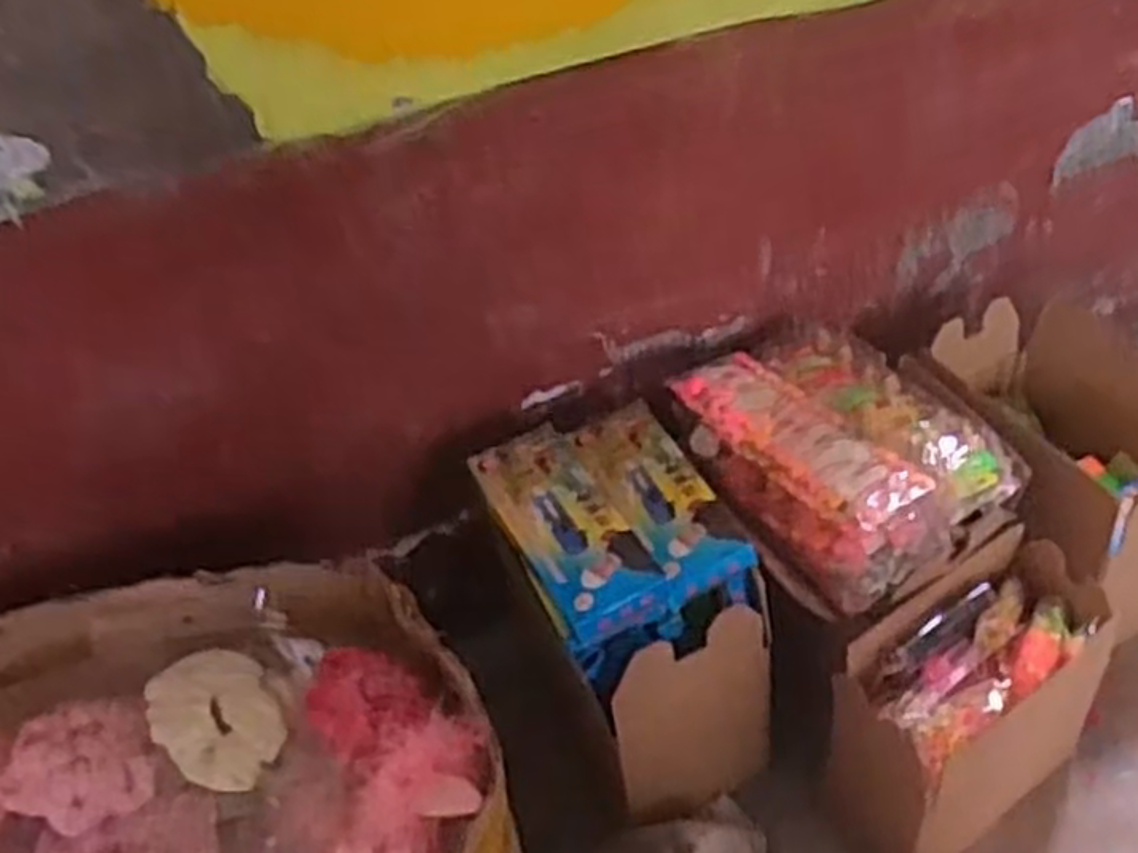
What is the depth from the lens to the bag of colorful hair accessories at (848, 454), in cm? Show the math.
Edge pixels: (723, 355), (922, 578)
True size across the view ≈ 23.1 cm
Size in the image = √((922 - 723)² + (578 - 355)²) = 299 px
Focal length ≈ 1150 px
Depth = focal length × true size / size in the image = 1150 × 23.1 / 299 = 88.8 cm
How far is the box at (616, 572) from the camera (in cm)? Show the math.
Edge pixels: (546, 423), (724, 795)
True size across the view ≈ 31.2 cm
Size in the image = √((724 - 546)² + (795 - 423)²) = 412 px
Depth = focal length × true size / size in the image = 1150 × 31.2 / 412 = 87.1 cm
